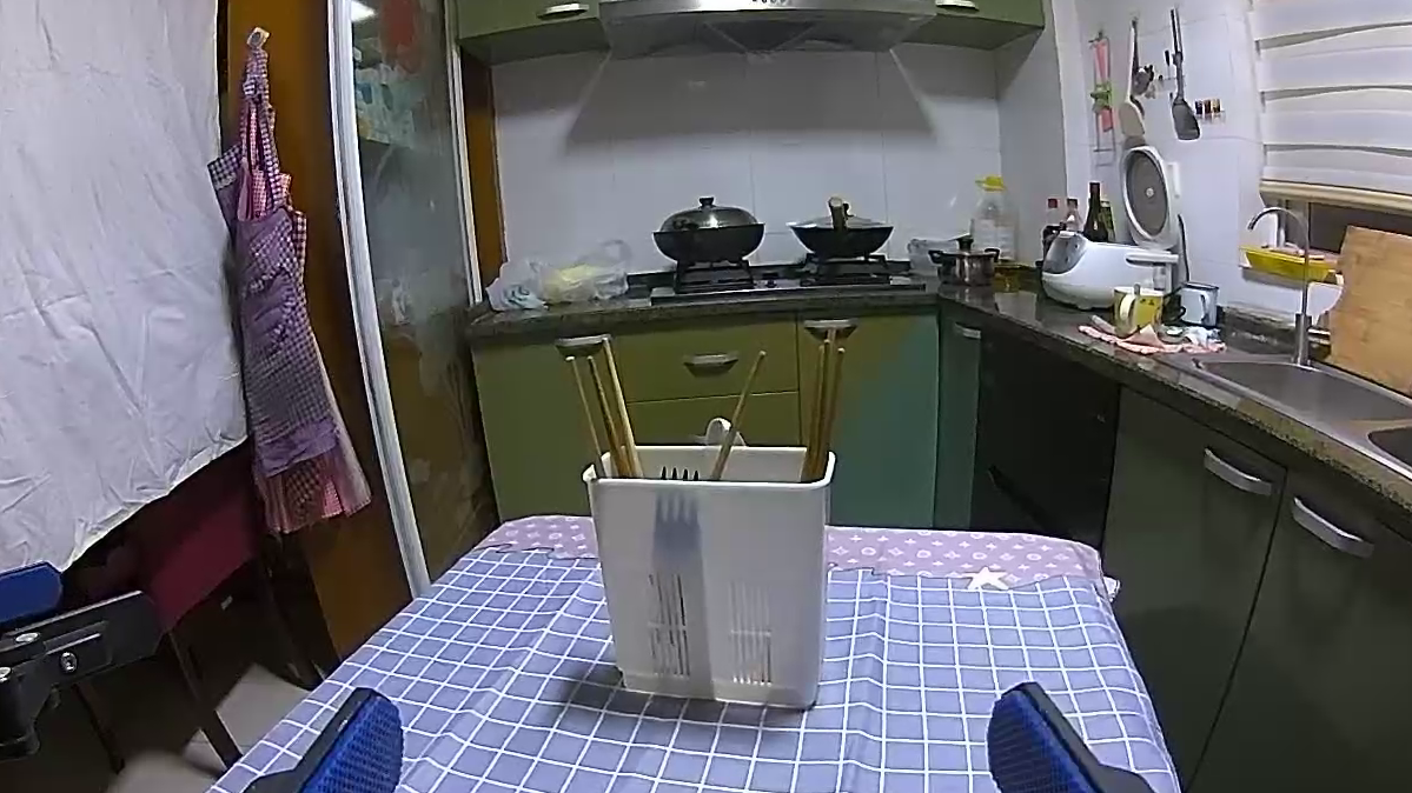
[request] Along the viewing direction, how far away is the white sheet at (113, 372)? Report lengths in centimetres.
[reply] It's roughly 89.7 centimetres from the lens.
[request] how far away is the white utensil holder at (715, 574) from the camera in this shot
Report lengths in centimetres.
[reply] Roughly 42.9 centimetres from the viewpoint.
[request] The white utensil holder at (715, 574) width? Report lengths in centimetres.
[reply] I'd estimate 13.7 centimetres.
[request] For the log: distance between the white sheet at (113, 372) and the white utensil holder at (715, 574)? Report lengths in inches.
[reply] Best guess: 42.7 inches.
